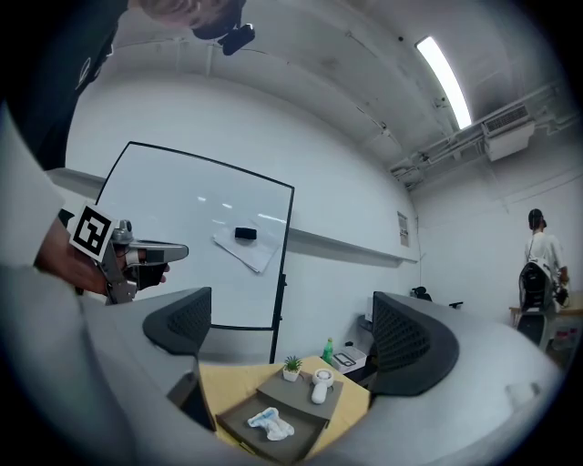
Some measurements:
Depth check: which is nearer the camera, the surface at (260,169) or the surface at (361,265)?
=> the surface at (260,169)
What's the range from the camera to the surface at (350,172)? Roughly is fine.
=> 1.5 metres
Tell me: the surface at (268,187) or the surface at (344,267), which is nearer the camera?
=> the surface at (268,187)
How far back from the lens is the surface at (281,333)? Roughly is fine.
=> 1.0 metres
the depth at the surface at (398,200)? Roughly is fine.
=> 2.0 metres
